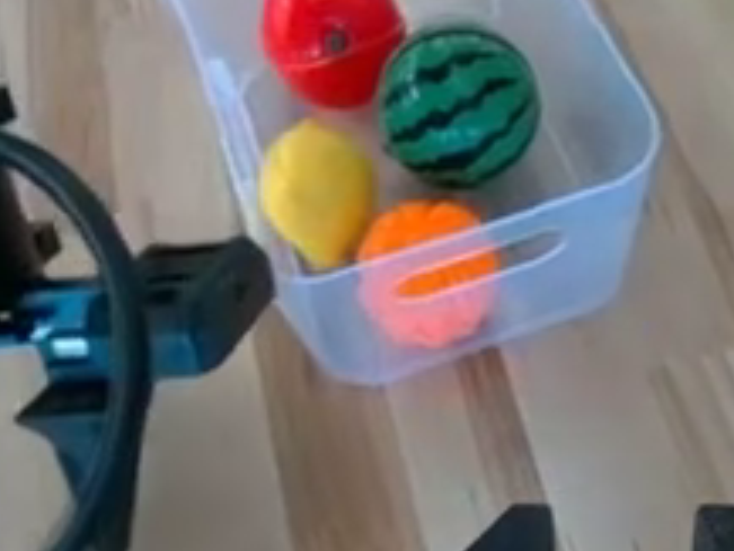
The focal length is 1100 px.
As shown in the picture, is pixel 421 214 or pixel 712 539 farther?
pixel 421 214

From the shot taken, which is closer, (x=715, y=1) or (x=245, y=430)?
(x=245, y=430)

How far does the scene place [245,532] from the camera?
38.4 cm

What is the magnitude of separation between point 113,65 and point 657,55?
0.802ft

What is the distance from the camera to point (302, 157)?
401 millimetres

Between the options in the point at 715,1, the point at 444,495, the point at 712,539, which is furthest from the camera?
the point at 715,1

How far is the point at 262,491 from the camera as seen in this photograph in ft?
1.283

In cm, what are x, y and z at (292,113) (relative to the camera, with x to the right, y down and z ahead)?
(-3.0, -6.9, 49.1)

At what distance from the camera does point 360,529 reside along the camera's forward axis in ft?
1.233

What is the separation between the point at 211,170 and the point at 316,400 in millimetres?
124

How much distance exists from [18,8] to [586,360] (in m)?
0.331

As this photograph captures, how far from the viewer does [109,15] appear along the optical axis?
548 mm

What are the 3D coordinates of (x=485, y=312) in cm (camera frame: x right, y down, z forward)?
(4.2, 1.3, 38.3)

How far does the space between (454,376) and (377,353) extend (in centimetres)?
3.3

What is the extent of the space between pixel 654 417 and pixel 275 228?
15.3 cm

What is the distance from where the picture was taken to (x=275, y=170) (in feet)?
1.321

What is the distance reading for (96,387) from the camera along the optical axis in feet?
0.979

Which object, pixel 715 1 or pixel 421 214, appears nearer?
pixel 421 214

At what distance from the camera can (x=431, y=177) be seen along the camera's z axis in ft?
1.364

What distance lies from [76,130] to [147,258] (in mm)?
199

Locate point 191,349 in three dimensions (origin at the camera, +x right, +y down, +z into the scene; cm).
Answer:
(-4.4, 2.0, 29.2)

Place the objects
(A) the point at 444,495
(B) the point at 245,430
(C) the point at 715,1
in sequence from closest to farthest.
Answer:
1. (A) the point at 444,495
2. (B) the point at 245,430
3. (C) the point at 715,1

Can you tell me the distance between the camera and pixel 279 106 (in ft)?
1.623
